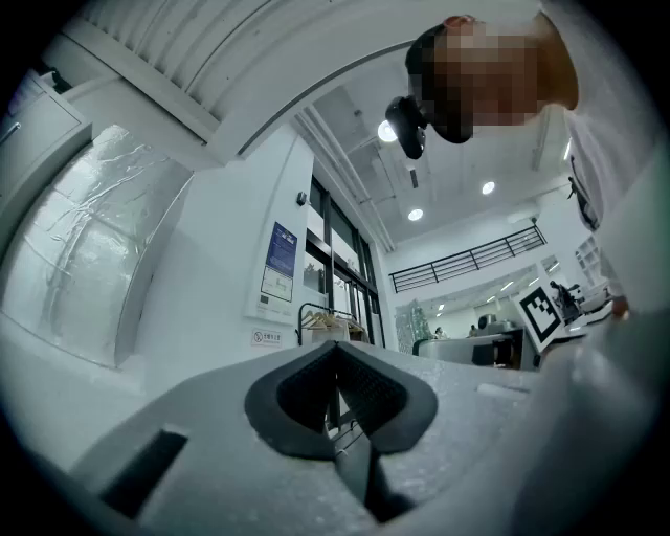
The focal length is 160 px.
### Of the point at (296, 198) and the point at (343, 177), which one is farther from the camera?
The point at (343, 177).

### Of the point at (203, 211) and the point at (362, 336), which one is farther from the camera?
The point at (362, 336).

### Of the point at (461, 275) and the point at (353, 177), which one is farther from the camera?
The point at (461, 275).

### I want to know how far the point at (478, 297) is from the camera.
Roughly 481 centimetres.

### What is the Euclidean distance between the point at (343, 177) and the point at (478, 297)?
Roughly 647 centimetres.

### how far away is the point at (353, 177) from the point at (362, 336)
Roughly 365 centimetres.

